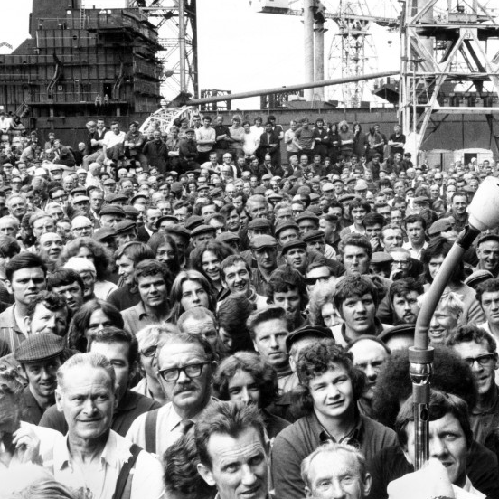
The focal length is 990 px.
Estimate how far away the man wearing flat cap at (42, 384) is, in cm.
342.6
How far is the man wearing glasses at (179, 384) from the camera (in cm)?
306.4
